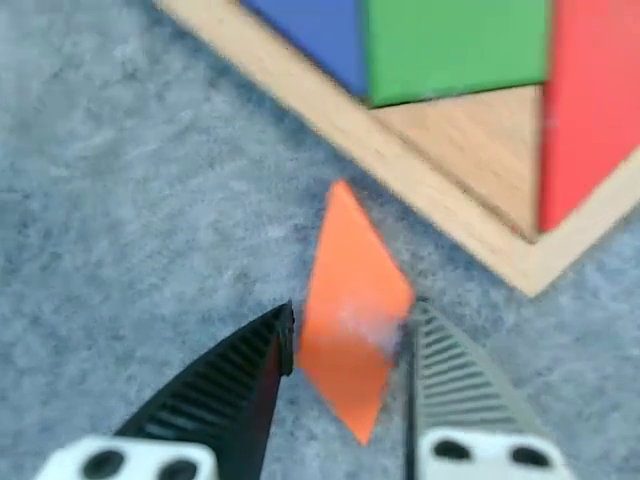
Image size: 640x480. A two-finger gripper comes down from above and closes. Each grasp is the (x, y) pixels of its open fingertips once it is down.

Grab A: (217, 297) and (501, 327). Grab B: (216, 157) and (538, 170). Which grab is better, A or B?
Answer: A

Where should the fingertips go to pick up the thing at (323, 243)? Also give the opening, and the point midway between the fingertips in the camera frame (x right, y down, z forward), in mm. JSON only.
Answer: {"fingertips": [[264, 302], [452, 329]], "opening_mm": 50, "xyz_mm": [10, 20, 119]}

